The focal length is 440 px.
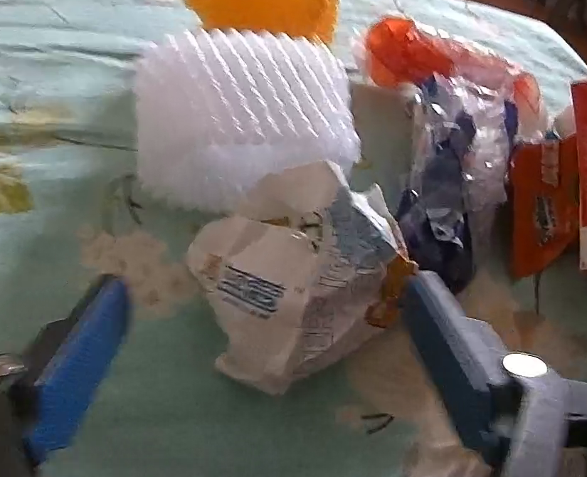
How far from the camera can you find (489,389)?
71mm

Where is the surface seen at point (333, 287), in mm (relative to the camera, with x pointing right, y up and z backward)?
(11, -13, -118)

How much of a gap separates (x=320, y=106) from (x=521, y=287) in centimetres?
11.5

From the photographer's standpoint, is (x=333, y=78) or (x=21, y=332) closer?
(x=21, y=332)

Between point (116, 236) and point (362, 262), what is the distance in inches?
3.43

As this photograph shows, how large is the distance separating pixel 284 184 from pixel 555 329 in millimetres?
133

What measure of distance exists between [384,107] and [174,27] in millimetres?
131

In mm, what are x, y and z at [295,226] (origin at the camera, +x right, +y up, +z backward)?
(1, 3, -121)

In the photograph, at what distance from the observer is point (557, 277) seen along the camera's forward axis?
178mm

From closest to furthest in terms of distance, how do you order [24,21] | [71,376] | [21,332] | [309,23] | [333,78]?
[71,376] < [21,332] < [333,78] < [309,23] < [24,21]

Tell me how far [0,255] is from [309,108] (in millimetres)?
122

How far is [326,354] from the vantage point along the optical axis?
0.12 m

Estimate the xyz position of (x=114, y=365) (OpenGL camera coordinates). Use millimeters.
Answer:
(-53, -41, -123)

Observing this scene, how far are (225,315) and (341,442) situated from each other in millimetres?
54

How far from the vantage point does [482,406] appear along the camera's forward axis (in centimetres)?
7.0

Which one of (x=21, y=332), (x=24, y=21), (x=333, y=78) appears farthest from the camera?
(x=24, y=21)

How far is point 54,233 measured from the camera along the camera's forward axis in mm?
143

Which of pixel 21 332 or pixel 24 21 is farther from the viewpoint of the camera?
pixel 24 21

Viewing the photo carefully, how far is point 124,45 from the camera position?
213 mm

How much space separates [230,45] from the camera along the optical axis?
0.14 metres

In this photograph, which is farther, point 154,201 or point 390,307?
point 154,201

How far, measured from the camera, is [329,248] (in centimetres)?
11.8

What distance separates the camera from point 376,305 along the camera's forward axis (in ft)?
0.42
